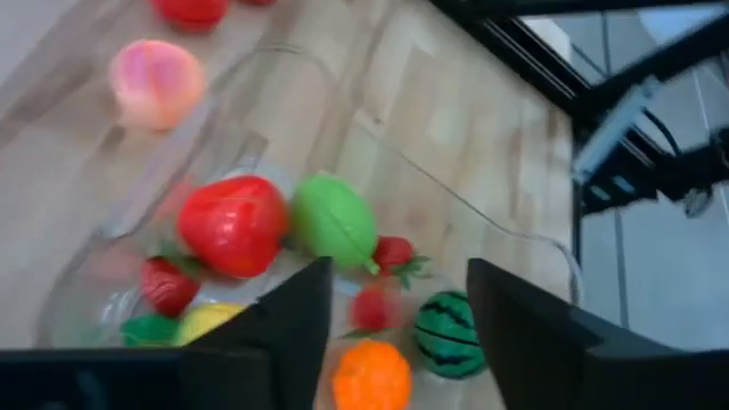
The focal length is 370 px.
The striped green ball is to the right of the end effector, true? Return a boolean.
True

Can you tell how far the striped green ball is from the camera in cm?
25.0 centimetres

